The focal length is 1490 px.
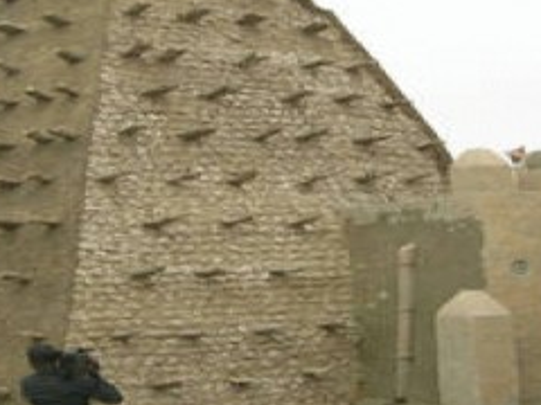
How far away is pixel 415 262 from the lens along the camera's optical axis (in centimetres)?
1681

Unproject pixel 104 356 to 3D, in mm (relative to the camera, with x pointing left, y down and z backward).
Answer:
(1655, 1543, -14854)

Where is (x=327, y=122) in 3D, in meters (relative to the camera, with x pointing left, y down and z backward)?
(-0.71, -0.99, -18.50)

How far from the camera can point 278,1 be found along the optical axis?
1950 centimetres

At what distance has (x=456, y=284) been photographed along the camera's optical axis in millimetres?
16443

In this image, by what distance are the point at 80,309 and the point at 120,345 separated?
1.83 ft

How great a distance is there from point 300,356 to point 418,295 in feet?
4.84

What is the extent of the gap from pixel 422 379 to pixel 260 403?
1.87 meters

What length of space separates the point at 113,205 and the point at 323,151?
11.0 ft

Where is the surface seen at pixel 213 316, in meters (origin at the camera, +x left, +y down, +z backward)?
(0.61, 1.21, -15.88)

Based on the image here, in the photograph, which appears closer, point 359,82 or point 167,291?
point 167,291

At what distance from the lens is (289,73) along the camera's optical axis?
18553mm

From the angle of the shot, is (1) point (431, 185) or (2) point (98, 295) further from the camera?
(1) point (431, 185)

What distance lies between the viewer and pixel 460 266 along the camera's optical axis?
1641 cm

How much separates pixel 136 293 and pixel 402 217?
11.1 ft

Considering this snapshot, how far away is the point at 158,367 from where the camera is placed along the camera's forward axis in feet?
50.0

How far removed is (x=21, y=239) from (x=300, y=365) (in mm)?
3369

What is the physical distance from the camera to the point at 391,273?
17.0 m

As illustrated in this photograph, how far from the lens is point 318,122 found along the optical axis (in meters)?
18.4

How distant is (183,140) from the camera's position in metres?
16.9
